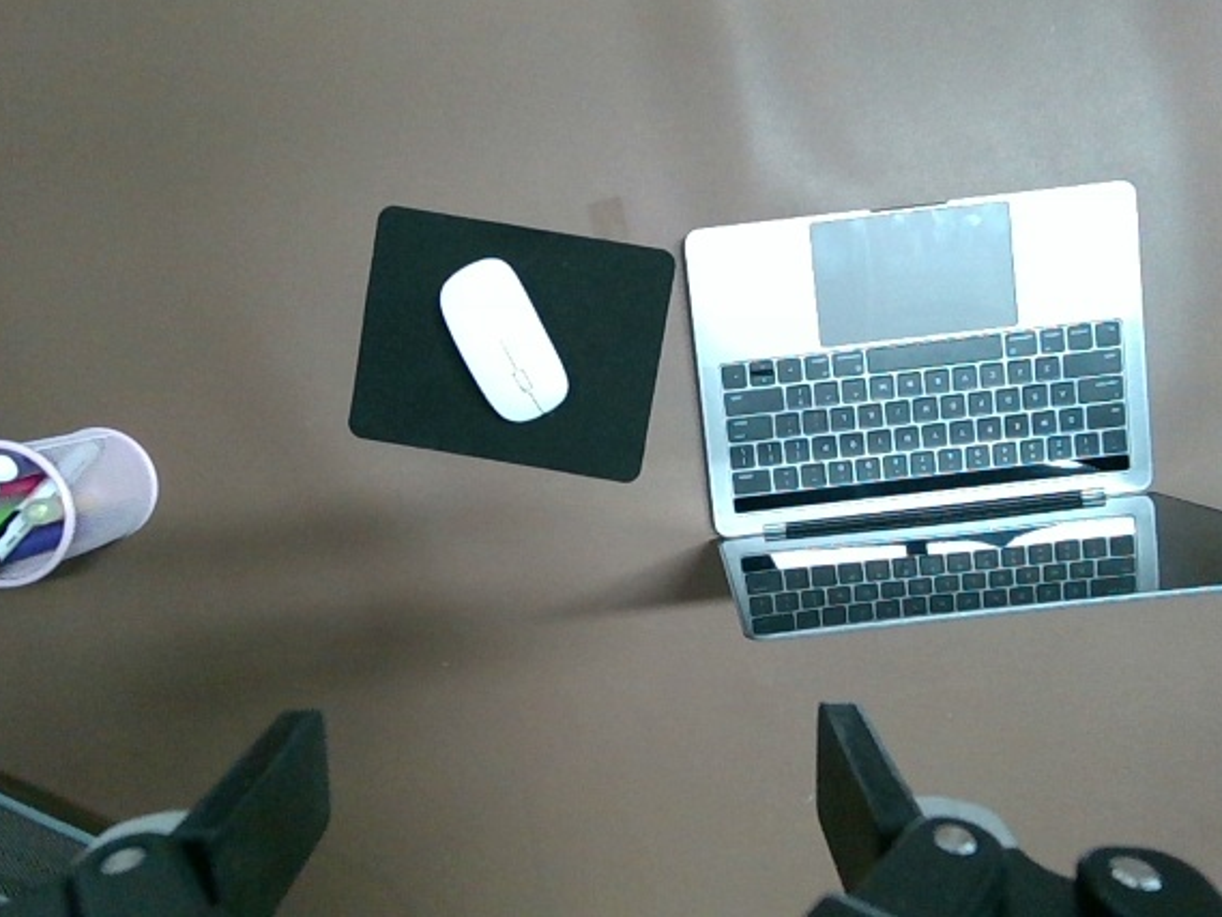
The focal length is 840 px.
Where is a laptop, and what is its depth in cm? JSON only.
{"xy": [926, 370], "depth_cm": 56.3}
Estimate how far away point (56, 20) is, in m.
0.561
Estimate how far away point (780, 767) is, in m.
0.596
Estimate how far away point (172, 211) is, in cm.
57.1
